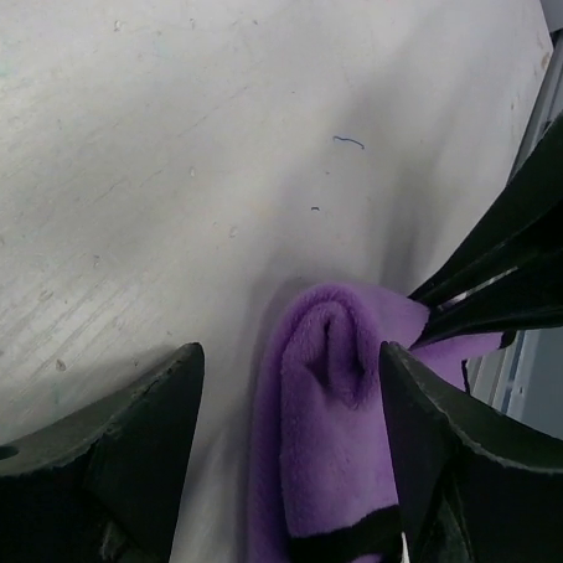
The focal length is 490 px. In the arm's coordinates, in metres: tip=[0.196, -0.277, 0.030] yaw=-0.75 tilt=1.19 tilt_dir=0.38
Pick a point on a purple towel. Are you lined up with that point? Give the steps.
Purple towel: pixel (320, 489)
Spot straight below the gripper: (238, 348)
Error right in the image ≈ 0.013 m
Error up in the image ≈ -0.044 m
Image right, in the arm's axes = (cos(yaw), sin(yaw)) = (cos(-0.75), sin(-0.75)) = (0.732, -0.682)
Image up, in the arm's axes = (-sin(yaw), cos(yaw)) = (0.682, 0.732)
Move = error right · image right + error up · image up = 0.013 · (0.732, -0.682) + (-0.044) · (0.682, 0.732) = (-0.020, -0.041) m
Goal = tip + move = (0.196, -0.277) + (-0.020, -0.041) = (0.176, -0.318) m
Distance to move = √((-0.020)² + (-0.041)²) = 0.046 m
Lined up (within 0.02 m)? 0.046 ≥ 0.02, so no
